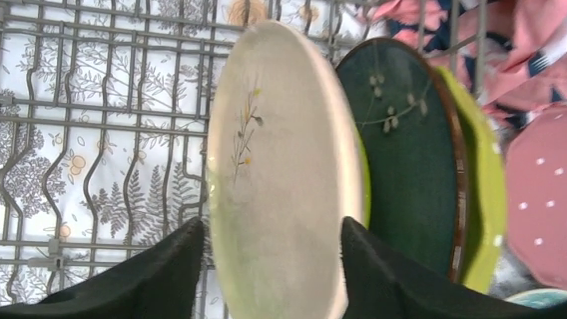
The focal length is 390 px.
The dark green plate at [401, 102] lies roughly 0.13 metres from the fingertips.
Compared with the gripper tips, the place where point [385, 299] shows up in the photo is lower.
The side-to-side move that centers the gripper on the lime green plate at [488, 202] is 0.10 metres right.
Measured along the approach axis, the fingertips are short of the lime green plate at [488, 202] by 0.03 metres.
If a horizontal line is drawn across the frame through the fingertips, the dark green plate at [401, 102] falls above it.
